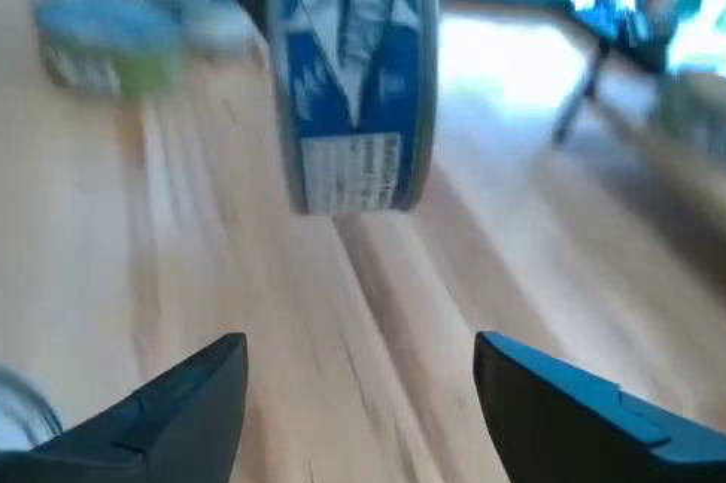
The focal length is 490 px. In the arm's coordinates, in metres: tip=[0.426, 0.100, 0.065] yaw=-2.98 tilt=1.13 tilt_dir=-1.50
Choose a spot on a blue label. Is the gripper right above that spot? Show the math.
Blue label: pixel (351, 38)
Going straight down, the gripper lands at: (315, 476)
Offset right in the image ~ -0.014 m (measured parallel to the ground, though from here the point appears right of the landing spot)
Offset up in the image ~ 0.040 m
Image right, in the arm's axes = (cos(yaw), sin(yaw)) = (cos(-2.98), sin(-2.98)) = (-0.987, -0.161)
Image up, in the arm's axes = (-sin(yaw), cos(yaw)) = (0.161, -0.987)
Move = offset right * image right + offset up * image up = -0.014 * (-0.987, -0.161) + 0.040 * (0.161, -0.987) = (0.020, -0.037) m
Target = tip + move = (0.426, 0.100) + (0.020, -0.037) = (0.446, 0.063) m
Distance to move = sqrt(0.020**2 + (-0.037)**2) = 0.042 m
Lined up (within 0.02 m)? 0.042 >= 0.02, so no
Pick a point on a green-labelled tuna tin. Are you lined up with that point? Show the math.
Green-labelled tuna tin: pixel (109, 42)
Going straight down, the gripper lands at: (315, 476)
Offset right in the image ~ -0.125 m
Offset up in the image ~ 0.212 m
Image right, in the arm's axes = (cos(yaw), sin(yaw)) = (cos(-2.98), sin(-2.98)) = (-0.987, -0.161)
Image up, in the arm's axes = (-sin(yaw), cos(yaw)) = (0.161, -0.987)
Move = offset right * image right + offset up * image up = -0.125 * (-0.987, -0.161) + 0.212 * (0.161, -0.987) = (0.158, -0.189) m
Target = tip + move = (0.426, 0.100) + (0.158, -0.189) = (0.584, -0.089) m
Distance to move = sqrt(0.158**2 + (-0.189)**2) = 0.246 m
Lined up (within 0.02 m)? 0.246 >= 0.02, so no
